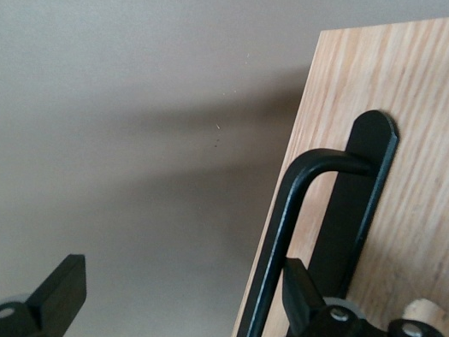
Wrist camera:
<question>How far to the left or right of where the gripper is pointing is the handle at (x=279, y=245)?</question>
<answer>4.4 cm right</answer>
